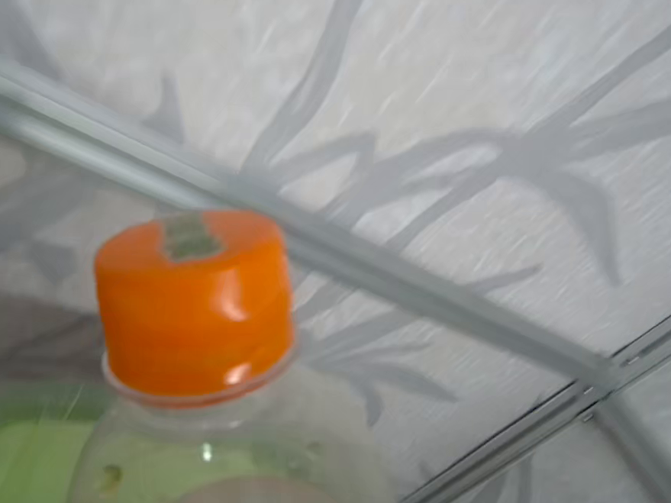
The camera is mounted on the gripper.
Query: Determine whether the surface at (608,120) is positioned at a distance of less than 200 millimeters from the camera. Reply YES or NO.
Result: NO.
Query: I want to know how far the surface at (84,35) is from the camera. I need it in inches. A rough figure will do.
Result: Close to 10 inches.
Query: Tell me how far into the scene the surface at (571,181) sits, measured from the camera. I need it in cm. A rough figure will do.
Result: Close to 50 centimeters.
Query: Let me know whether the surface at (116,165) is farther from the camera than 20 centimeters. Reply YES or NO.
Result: YES.
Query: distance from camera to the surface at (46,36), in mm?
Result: About 258 millimeters.
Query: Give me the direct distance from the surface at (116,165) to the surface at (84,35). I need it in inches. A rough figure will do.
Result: Around 3 inches.
